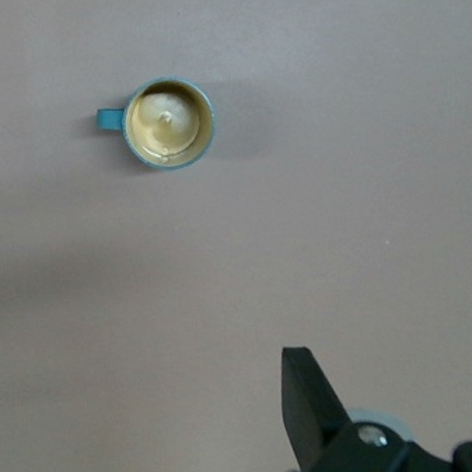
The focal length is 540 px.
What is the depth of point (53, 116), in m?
0.575
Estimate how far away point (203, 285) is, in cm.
60.0
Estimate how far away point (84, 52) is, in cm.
56.9
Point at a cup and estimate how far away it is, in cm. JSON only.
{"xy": [165, 121], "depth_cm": 57.3}
